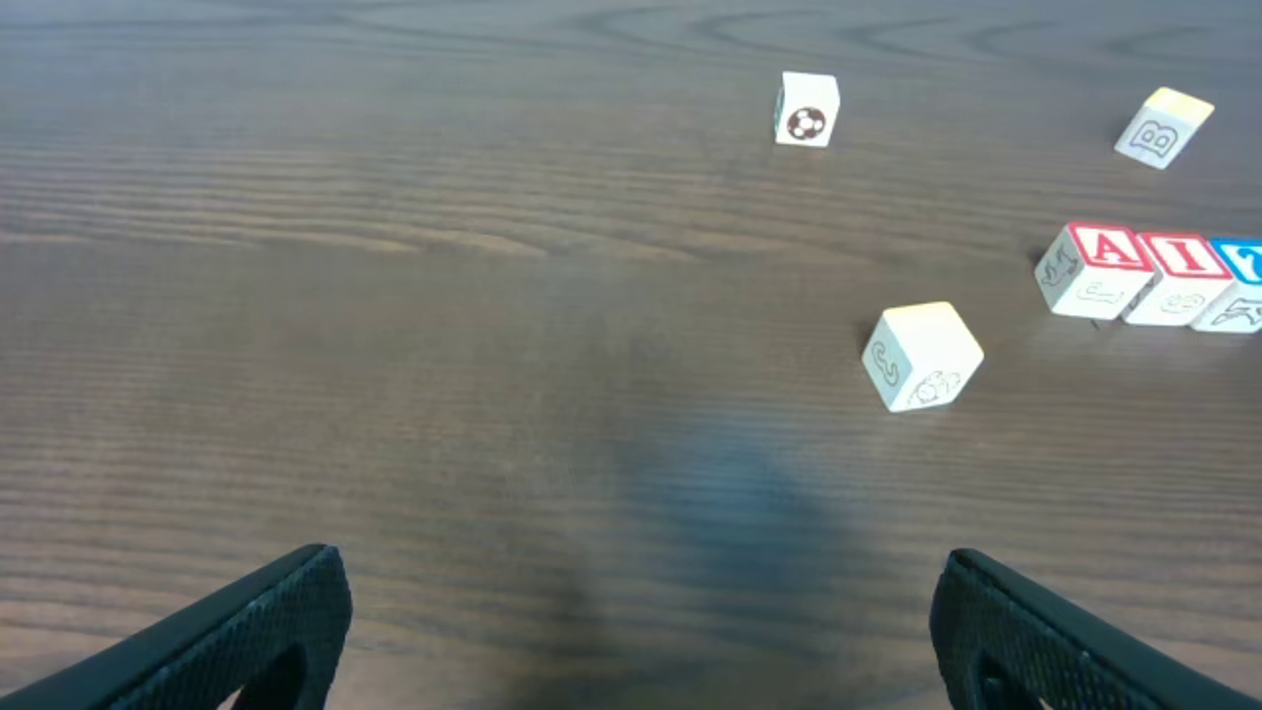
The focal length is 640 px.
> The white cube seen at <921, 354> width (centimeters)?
4.0
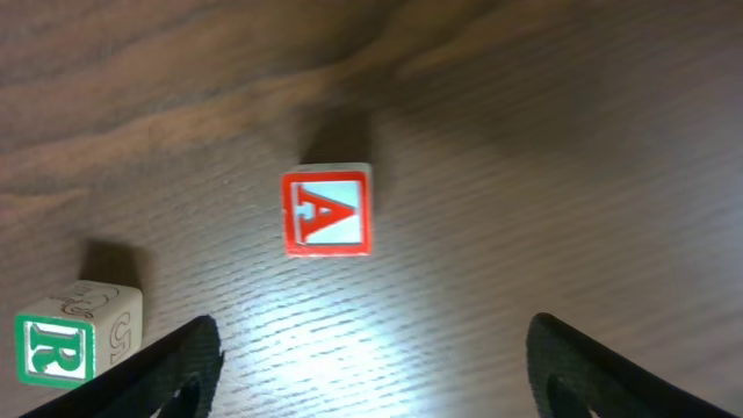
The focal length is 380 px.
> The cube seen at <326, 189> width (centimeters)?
2.9
